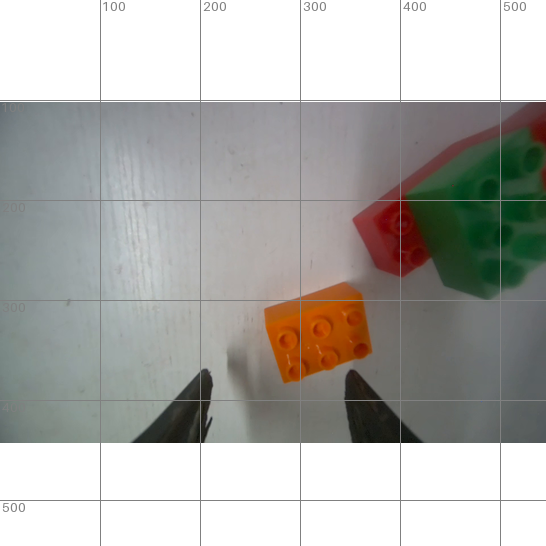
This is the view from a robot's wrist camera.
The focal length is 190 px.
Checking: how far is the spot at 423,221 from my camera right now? Approximately 8.1 cm
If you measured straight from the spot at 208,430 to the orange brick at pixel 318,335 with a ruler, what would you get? Approximately 9.6 cm
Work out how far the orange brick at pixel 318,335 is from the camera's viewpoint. Approximately 8.8 cm
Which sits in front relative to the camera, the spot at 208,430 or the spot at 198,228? The spot at 198,228
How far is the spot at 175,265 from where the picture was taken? Approximately 9.8 cm
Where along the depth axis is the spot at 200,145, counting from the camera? Approximately 8.8 cm
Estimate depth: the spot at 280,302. Approximately 10.7 cm
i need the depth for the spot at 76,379 Approximately 10.5 cm
